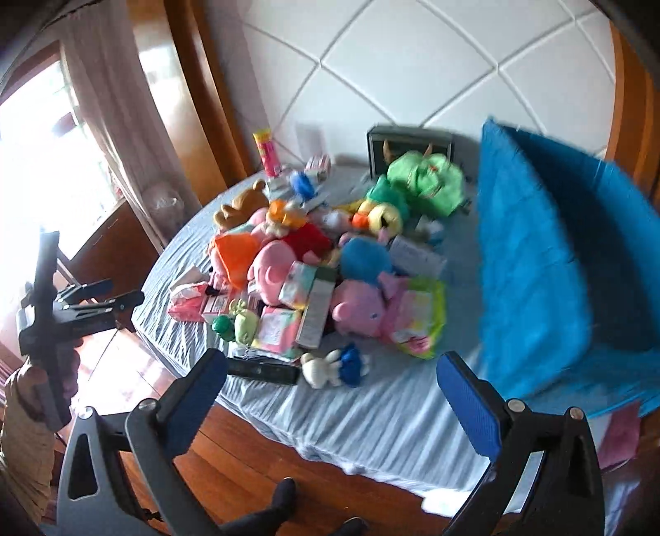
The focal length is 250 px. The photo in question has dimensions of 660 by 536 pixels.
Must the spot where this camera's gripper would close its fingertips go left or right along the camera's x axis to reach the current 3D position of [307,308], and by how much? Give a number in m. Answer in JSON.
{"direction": "left", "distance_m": 0.039}

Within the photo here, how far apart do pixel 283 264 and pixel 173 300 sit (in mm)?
325

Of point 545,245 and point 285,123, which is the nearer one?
point 545,245

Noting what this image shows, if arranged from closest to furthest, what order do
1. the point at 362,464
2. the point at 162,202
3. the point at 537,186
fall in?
the point at 537,186 < the point at 362,464 < the point at 162,202

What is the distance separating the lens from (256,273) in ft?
1.47

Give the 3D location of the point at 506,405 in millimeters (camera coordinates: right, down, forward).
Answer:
(62, 44, 65)

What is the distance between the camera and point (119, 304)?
0.20 m

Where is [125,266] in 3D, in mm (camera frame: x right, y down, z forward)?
(-1572, -100, 1488)

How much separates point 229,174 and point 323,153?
483mm

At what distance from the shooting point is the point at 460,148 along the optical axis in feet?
2.33

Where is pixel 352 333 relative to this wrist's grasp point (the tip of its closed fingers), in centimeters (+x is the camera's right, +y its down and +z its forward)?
(4.2, 6.6, 34.7)

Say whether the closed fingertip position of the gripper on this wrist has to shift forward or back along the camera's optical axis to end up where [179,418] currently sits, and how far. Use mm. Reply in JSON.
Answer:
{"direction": "back", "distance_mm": 62}

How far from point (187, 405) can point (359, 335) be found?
0.42 metres

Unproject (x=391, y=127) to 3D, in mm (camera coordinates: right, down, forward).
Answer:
(209, -514, 730)

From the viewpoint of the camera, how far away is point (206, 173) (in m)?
1.11

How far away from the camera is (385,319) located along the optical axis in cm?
44.9

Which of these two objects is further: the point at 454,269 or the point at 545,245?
the point at 454,269

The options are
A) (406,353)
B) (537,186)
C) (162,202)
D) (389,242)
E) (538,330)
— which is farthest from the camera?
(162,202)

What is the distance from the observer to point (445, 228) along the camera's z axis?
62.3 centimetres

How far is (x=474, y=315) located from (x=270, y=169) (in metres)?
0.92

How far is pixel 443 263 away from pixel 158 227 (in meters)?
1.77

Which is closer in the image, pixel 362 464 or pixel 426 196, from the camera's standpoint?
pixel 362 464

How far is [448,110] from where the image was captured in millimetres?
628

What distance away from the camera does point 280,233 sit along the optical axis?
0.50 m

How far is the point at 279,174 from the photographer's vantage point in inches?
39.40

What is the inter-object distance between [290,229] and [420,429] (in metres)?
0.44

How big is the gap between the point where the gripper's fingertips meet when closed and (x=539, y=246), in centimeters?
21.3
